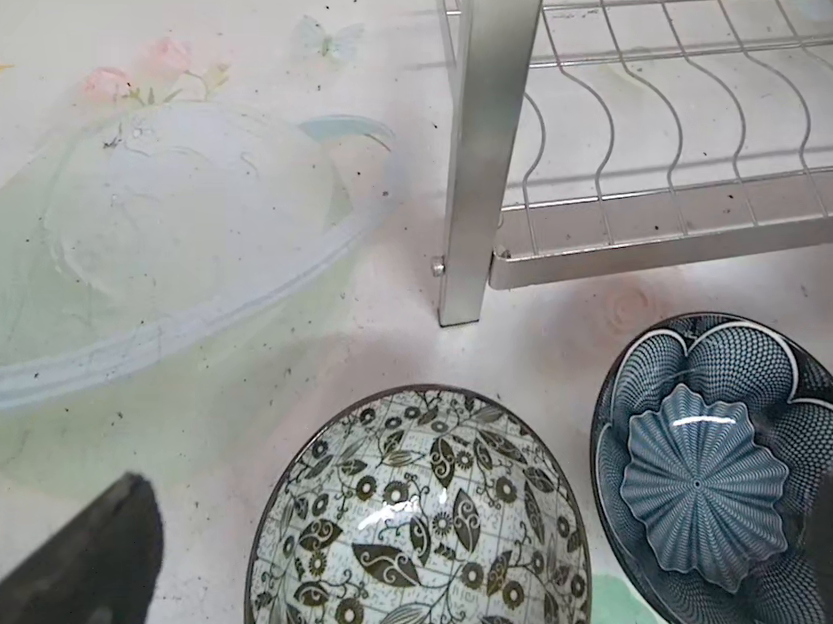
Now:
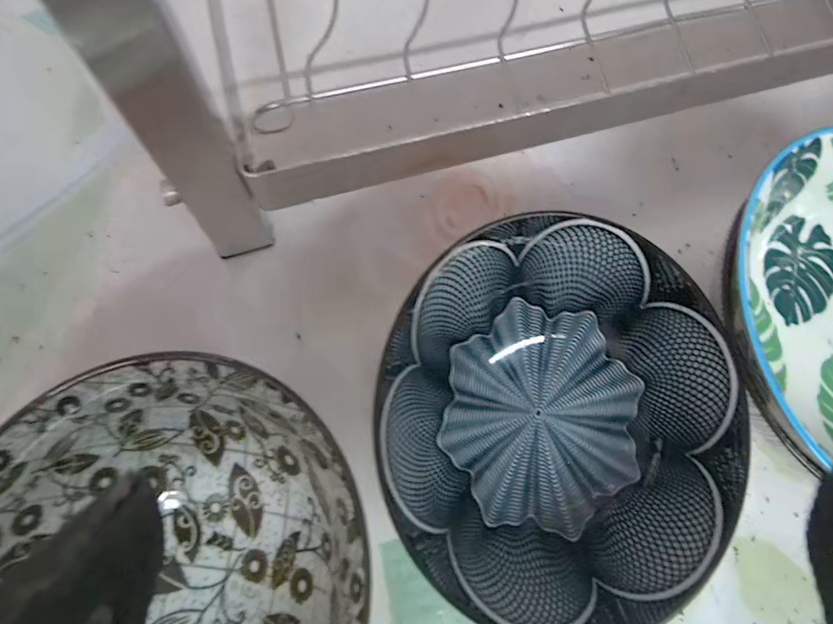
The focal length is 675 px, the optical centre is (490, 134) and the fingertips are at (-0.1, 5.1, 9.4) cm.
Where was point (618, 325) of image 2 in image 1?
[768, 415]
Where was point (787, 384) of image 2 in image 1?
out of view
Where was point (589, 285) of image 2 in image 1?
[743, 380]
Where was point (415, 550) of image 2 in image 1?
[623, 565]
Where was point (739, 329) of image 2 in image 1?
out of view
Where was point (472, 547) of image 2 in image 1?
[656, 580]
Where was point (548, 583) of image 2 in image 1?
[721, 617]
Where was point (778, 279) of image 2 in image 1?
out of view
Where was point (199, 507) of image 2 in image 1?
[430, 521]
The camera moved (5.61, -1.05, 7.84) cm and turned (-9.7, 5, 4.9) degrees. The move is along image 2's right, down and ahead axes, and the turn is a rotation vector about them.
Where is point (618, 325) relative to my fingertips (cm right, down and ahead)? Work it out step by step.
Match in image 1: (768, 415)
Lens distortion: small
With the camera's turn undone = (768, 415) rotated by (9.7, -5, -4.9) degrees = (706, 262)
Parallax in x = 706 - 618 = 88 px
Pixels from centre = 706 - 490 = 216 px
Depth = (focal length * move right - pixels from centre * move ahead) / parallax = (675 * 5.61 - 216 * 7.84) / 88 = (3786.75 - 1693.44) / 88 = 2093.31 / 88 = 23.8 cm
Right of the camera ~ 4.5 cm
Down from the camera ~ 6.3 cm
From the fingertips = (right, down, depth) - fingertips = (4.5, 6.3, 23.8) - (-0.1, 5.1, 9.4) = (4.6, 1.2, 14.4) cm
Between the fingers? no
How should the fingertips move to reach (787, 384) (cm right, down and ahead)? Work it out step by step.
Match in image 1: out of view, so can't triangulate
Estimated depth ~ 23.7 cm
Right of the camera ~ 10.5 cm
Down from the camera ~ 8.2 cm
From the fingertips = (right, down, depth) - fingertips = (10.5, 8.2, 23.7) - (-0.1, 5.1, 9.4) = (10.6, 3.1, 14.3) cm
Between the fingers? no
